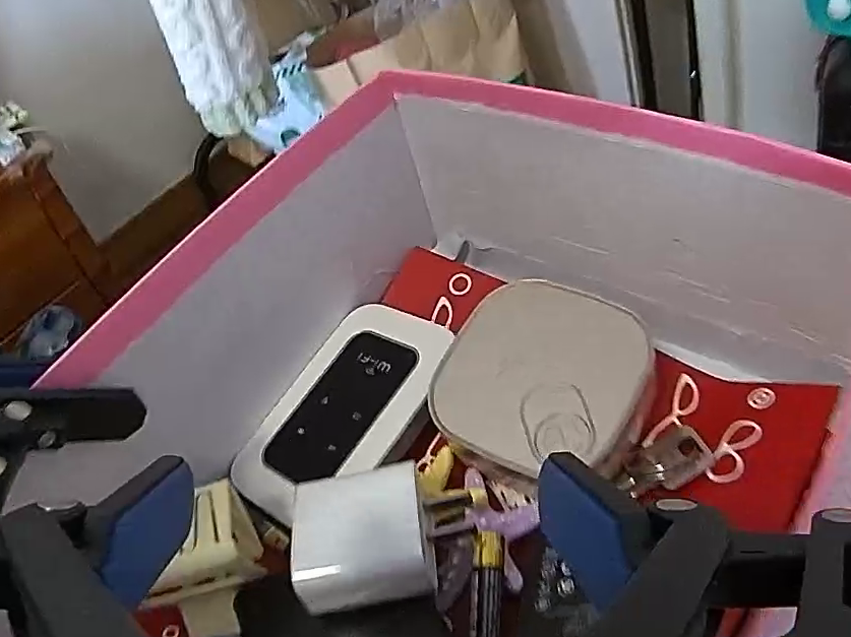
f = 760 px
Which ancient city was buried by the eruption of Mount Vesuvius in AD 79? The Roman city of Pompeii was buried by the eruption.
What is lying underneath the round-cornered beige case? Red paper or card
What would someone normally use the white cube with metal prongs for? Charging electronic devices
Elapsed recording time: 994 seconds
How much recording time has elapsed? 994 seconds
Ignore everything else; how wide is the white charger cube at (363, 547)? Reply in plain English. Roughly 1.6 inches.
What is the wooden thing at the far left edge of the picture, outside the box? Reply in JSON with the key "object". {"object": "piece of wooden furniture"}
